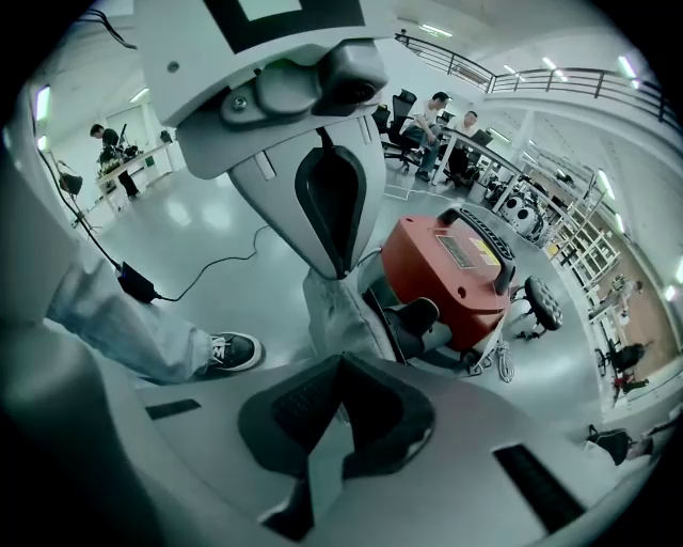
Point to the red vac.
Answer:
(448, 261)

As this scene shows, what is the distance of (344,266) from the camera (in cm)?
12.8

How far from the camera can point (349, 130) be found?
0.274ft

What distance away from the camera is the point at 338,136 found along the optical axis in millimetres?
83

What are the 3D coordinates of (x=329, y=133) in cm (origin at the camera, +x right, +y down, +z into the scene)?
(-0.8, -8.7, 8.0)

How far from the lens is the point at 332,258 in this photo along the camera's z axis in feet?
0.395

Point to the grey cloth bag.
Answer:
[338,311]

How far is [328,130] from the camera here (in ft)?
0.259

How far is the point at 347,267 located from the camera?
0.424ft

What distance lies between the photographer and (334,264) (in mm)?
123

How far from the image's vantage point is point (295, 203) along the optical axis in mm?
92
